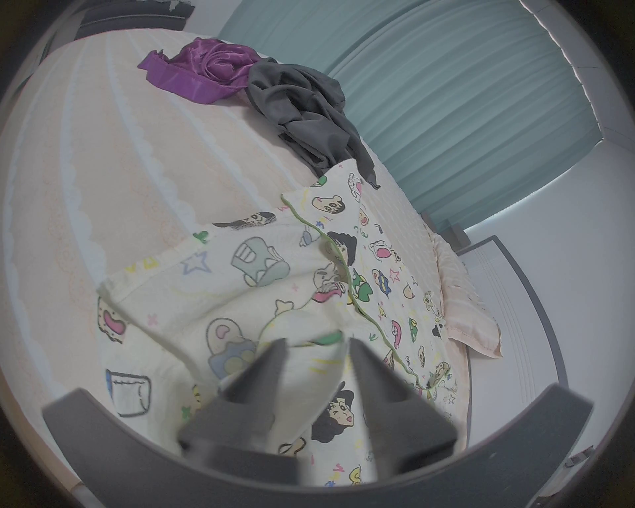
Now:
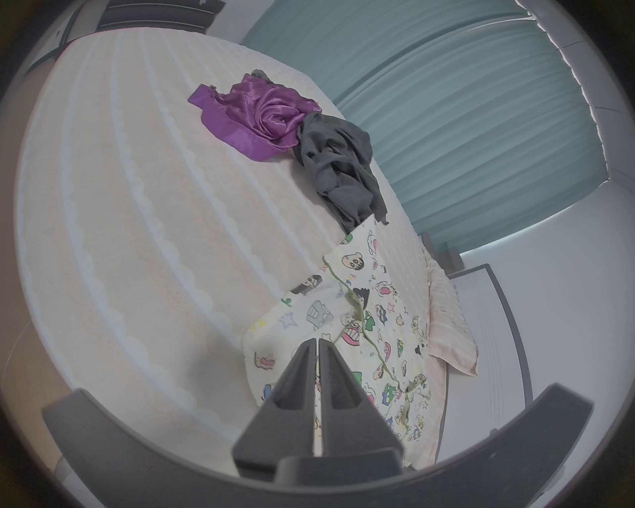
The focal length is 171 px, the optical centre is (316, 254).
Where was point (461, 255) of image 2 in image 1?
[466, 231]
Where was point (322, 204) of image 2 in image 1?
[285, 146]
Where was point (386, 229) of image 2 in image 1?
[377, 193]
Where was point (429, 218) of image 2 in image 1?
[426, 194]
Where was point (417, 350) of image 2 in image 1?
[435, 332]
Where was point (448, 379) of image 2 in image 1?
[470, 365]
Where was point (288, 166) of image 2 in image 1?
[240, 111]
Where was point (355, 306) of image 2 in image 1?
[336, 262]
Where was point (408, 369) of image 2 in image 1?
[427, 357]
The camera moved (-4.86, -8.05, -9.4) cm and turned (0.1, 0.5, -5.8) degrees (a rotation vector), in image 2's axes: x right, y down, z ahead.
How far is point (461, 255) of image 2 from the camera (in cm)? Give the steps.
Same point in image 1: (466, 231)
Lens distortion: too large to triangulate
Estimated depth ≈ 134.5 cm
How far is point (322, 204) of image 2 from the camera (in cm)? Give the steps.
Same point in image 1: (285, 146)
Lens distortion: too large to triangulate
Estimated depth ≈ 35.0 cm
